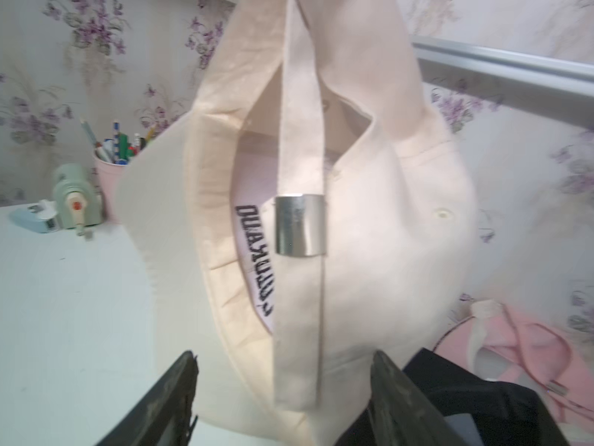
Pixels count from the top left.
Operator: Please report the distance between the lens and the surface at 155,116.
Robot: It's about 55.9 cm away.
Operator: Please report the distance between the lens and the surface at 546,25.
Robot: It's about 38.6 cm away.
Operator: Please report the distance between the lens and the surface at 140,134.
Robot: It's about 55.5 cm away.
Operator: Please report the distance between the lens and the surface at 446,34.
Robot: It's about 46.5 cm away.
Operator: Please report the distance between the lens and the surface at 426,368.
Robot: It's about 30.7 cm away.
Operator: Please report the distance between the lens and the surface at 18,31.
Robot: It's about 36.6 cm away.
